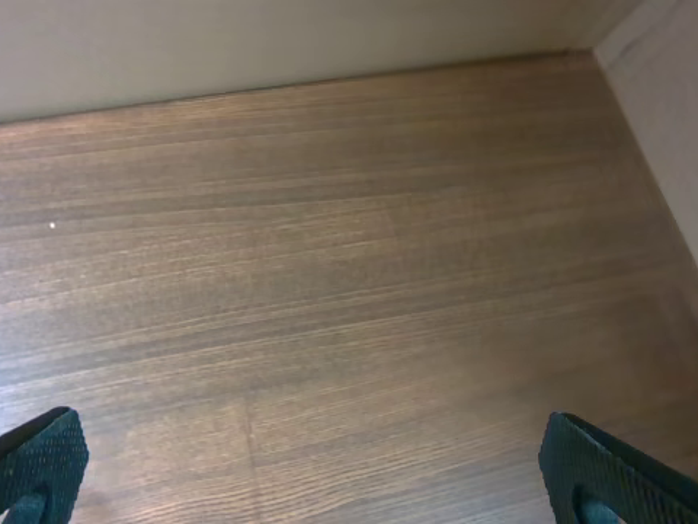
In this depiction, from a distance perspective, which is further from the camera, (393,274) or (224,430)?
(393,274)

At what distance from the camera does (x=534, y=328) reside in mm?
458

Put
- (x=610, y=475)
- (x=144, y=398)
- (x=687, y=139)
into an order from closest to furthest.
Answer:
(x=610, y=475)
(x=144, y=398)
(x=687, y=139)

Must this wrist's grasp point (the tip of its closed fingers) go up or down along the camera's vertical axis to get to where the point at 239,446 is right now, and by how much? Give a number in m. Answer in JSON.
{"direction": "down", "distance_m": 0.112}

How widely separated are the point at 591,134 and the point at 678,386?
0.28 m

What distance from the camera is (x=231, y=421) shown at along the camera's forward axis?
374mm

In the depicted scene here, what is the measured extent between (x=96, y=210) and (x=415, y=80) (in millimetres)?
350

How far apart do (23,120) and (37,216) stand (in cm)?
9.8

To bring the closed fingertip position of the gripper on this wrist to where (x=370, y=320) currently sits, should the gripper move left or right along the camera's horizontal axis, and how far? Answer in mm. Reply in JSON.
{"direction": "right", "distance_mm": 26}

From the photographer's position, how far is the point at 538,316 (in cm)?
46.3

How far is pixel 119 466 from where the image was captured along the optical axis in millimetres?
347

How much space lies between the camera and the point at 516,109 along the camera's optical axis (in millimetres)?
534

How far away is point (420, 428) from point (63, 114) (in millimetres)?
431

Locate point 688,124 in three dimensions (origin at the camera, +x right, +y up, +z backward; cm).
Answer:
(34.5, 14.0, -50.3)

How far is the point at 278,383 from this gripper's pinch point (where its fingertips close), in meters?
0.31

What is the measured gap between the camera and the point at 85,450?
94 millimetres

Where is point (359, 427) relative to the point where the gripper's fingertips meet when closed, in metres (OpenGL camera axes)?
(0.016, -0.103, -0.301)

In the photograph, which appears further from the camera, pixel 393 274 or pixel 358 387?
pixel 393 274

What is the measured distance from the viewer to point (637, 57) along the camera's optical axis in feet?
1.76

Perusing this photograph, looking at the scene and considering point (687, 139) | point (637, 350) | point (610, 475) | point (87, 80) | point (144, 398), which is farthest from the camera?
point (687, 139)

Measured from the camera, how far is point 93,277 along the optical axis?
38.2cm

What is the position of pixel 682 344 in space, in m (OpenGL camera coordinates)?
(0.330, -0.082, -0.489)

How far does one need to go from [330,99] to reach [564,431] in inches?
17.55

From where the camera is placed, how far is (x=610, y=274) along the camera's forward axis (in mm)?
495

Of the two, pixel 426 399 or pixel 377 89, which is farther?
pixel 377 89

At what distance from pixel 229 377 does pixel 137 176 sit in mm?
199

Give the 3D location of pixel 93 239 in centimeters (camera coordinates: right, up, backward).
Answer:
(-22.1, 1.9, -39.1)
